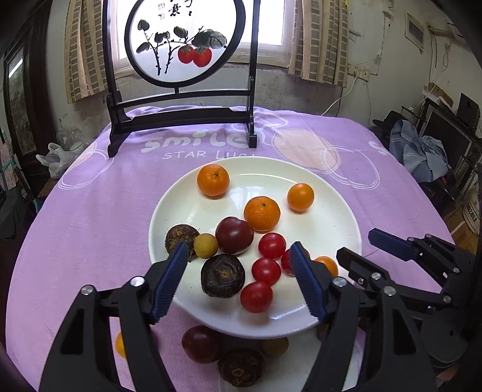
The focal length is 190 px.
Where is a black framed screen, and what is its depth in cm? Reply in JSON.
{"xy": [181, 60], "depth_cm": 30.0}
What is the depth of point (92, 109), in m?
0.82
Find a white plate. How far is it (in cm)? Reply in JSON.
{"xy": [337, 217], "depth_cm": 23.1}
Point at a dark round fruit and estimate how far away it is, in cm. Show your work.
Position in the image: (223, 275)
Edges: (200, 276), (245, 276)
Size in pixels = 245 - 200 = 45 px
Physical size ~ 4.2 cm
Depth = focal length * physical size / size in pixels = 190 * 4.2 / 45 = 17.7 cm
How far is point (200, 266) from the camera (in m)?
0.19
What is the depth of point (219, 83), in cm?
87.5
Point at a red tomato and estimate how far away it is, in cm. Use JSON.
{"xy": [256, 297], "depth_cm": 14.5}
